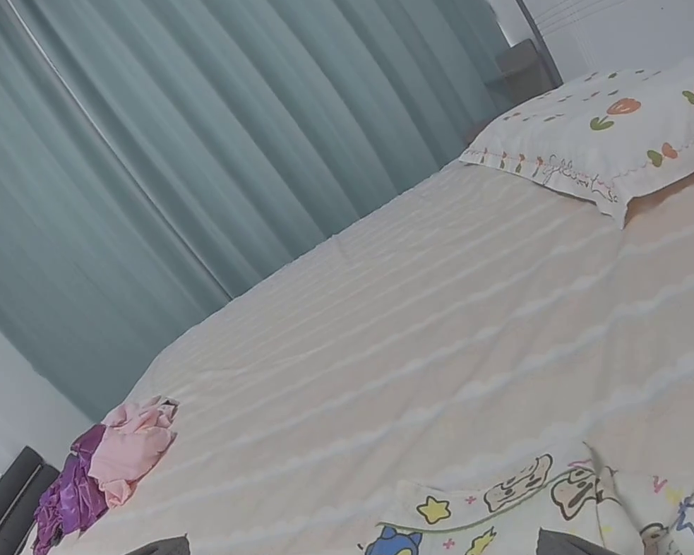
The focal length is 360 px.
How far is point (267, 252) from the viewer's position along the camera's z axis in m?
1.713

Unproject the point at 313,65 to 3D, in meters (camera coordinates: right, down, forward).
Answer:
(-0.133, -0.862, 1.422)

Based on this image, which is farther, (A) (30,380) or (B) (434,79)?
(A) (30,380)

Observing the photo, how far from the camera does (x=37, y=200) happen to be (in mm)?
1632

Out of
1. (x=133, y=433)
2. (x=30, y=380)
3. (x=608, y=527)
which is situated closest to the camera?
(x=608, y=527)

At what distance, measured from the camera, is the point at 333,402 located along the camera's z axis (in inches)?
16.16

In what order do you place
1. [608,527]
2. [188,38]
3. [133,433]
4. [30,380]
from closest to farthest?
[608,527], [133,433], [188,38], [30,380]

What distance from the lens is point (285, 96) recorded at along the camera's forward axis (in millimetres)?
1469

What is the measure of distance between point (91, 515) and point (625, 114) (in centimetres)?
111.4

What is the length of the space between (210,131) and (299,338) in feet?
4.104

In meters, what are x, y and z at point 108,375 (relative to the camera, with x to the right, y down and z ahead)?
(-1.536, 0.559, 2.032)

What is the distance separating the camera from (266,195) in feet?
5.320

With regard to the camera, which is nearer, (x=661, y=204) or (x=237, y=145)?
(x=661, y=204)

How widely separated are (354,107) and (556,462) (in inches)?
60.31

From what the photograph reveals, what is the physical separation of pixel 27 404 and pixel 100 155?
5.670 ft

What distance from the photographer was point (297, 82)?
1.448 metres

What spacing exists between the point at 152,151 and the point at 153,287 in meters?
0.678

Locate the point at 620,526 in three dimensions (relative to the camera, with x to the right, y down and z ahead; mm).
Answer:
(114, 95, 104)

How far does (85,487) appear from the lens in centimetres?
54.0

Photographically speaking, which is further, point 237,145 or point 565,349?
point 237,145

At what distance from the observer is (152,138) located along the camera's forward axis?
153.4cm

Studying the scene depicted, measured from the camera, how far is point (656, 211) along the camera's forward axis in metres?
0.350

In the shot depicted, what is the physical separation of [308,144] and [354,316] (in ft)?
3.761
